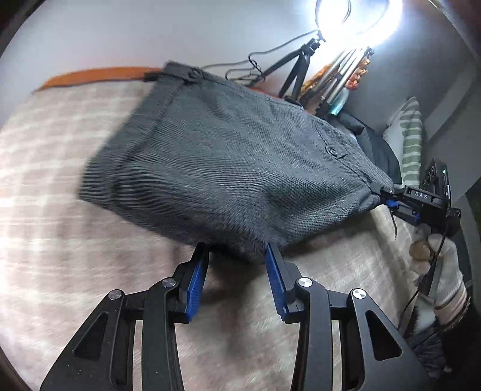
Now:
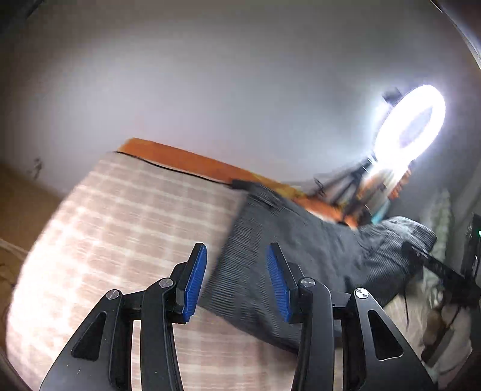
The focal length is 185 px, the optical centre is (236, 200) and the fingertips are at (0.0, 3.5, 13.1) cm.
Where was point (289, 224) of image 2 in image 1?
[217, 96]
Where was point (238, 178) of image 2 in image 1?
[152, 71]
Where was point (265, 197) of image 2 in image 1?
[179, 72]
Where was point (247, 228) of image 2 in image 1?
[157, 104]
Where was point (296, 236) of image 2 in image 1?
[230, 109]
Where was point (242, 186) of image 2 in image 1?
[157, 76]
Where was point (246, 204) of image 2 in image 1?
[155, 84]
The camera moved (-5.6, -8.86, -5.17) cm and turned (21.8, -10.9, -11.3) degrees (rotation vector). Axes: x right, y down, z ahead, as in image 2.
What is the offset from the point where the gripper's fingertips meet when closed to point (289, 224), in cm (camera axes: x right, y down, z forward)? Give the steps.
Match in image 1: (217, 96)
Lens distortion: too large to triangulate
Depth ≈ 29.9 cm
Right of the camera ≈ 9.0 cm
Down from the camera ≈ 4.0 cm
From the fingertips = (right, down, depth) − fingertips = (9.0, 4.0, 29.9) − (0.0, 3.5, 13.1) = (9.0, 0.5, 16.8) cm
Between the fingers? no
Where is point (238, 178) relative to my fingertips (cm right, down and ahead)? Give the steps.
Match in image 1: (152, 71)
Lens distortion: too large to triangulate
Depth ≈ 37.0 cm
Right of the camera = (x − centre x) × depth / focal length = (238 − 236) × 37.0 / 185 = 0.4 cm
Down from the camera = (y − centre y) × depth / focal length = (178 − 200) × 37.0 / 185 = -4.4 cm
From the fingertips = (right, down, depth) − fingertips = (0.4, -4.4, 37.0) − (0.0, 3.5, 13.1) = (0.4, -7.9, 23.9) cm
Between the fingers? no
